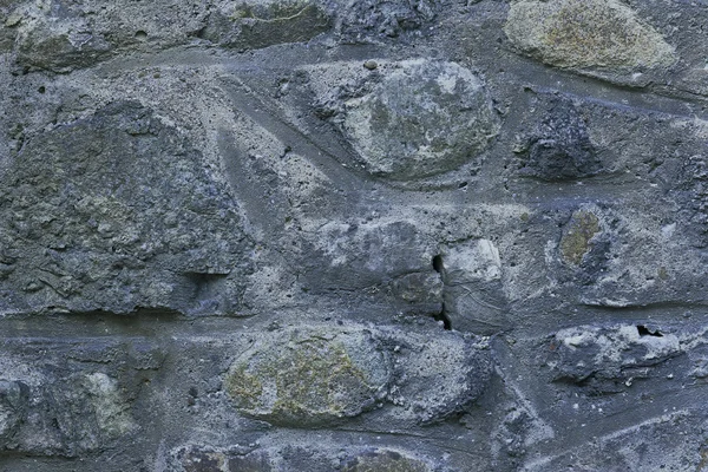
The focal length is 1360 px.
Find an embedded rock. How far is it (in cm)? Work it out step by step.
Pixel: (414, 117)
Endpoints: (322, 112), (497, 122)
Size in the image = sqrt((497 - 322)^2 + (122 - 112)^2) = 175 px
True size ≈ 23.0 cm
Distance from the camera = focal length * true size / size in the image = 1360 * 23.0 / 175 = 178.7 cm
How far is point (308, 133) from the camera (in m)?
1.806
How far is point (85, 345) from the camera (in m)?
1.855
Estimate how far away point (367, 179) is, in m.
1.806
